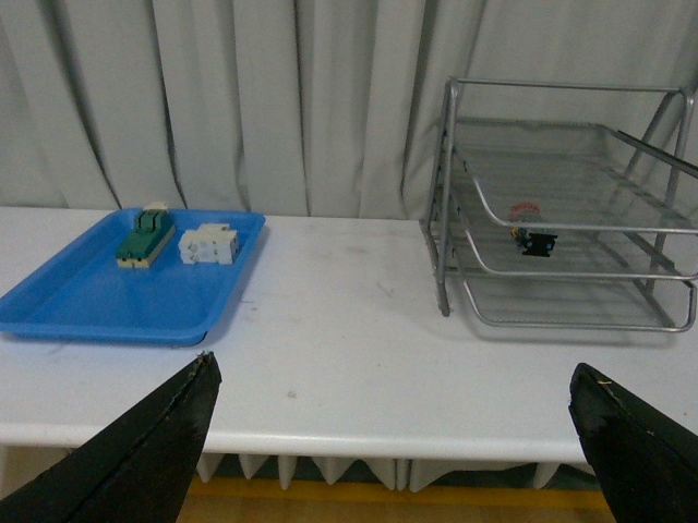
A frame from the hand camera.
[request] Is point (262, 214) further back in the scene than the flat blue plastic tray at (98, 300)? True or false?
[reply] true
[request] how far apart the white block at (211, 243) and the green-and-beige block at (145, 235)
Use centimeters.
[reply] ~10.7 centimeters
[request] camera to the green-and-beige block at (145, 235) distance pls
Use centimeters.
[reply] ~64.0 centimeters
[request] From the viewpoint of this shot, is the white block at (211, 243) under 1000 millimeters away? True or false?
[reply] true
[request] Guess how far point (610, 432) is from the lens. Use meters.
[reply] ~0.085 meters
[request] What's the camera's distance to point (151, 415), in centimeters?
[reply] ~7.7 centimeters
